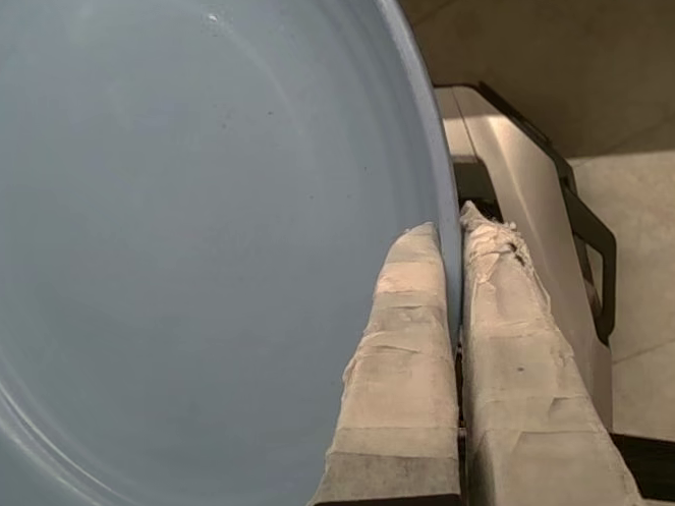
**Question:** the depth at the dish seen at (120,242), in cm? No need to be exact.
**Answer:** 19 cm

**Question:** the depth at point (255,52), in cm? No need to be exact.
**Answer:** 16 cm

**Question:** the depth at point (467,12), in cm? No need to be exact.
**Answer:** 105 cm

